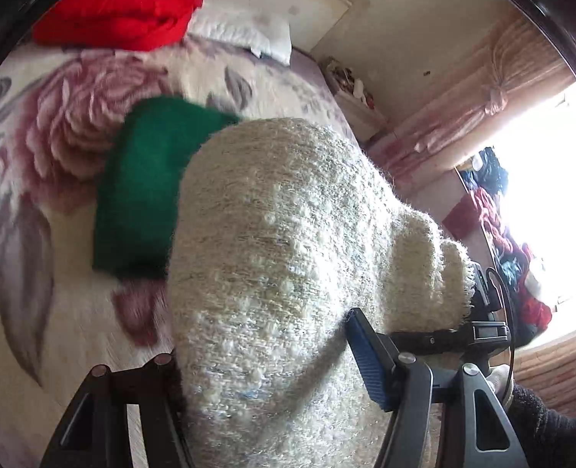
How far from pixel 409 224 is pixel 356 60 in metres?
1.443

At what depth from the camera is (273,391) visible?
0.225ft

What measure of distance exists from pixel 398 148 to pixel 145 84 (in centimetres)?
127.0

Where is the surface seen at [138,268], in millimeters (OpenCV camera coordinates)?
(-172, 38, 230)

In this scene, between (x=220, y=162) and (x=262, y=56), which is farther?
(x=262, y=56)

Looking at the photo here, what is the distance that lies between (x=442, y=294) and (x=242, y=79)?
0.688 m

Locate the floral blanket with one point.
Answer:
(52, 149)

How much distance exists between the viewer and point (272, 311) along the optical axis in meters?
0.075

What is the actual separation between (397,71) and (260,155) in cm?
169.8

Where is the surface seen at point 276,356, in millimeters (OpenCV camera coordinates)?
(-4, 42, 73)

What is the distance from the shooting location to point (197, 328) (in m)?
0.064

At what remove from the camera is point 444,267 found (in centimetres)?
14.1

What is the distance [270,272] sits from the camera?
7.7 centimetres

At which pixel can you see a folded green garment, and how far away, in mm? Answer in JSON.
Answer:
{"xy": [143, 196], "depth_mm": 203}

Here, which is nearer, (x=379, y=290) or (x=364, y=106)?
(x=379, y=290)

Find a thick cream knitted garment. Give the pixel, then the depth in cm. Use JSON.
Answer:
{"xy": [282, 265], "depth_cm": 7.8}

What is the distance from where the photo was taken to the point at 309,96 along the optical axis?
756 millimetres

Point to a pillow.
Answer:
[243,31]

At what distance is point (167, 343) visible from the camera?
0.732 feet

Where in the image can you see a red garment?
(117, 16)

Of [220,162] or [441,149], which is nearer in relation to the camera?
[220,162]

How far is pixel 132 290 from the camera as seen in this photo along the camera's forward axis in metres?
0.222
